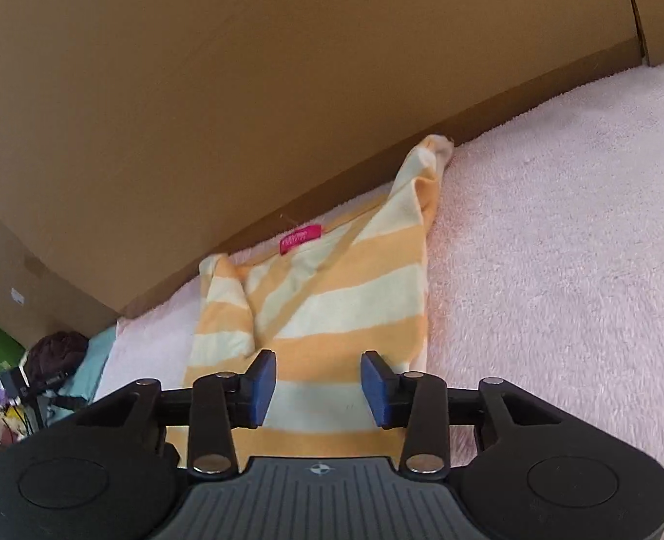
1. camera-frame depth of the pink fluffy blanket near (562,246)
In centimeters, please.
14.3cm.
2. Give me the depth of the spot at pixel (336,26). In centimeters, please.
19.4cm.
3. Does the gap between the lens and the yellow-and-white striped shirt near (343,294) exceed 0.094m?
Yep.
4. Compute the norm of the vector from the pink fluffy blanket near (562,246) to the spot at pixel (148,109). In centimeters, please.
30.0cm.
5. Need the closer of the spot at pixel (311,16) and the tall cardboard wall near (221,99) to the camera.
The spot at pixel (311,16).
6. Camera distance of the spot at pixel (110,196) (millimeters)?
312mm.
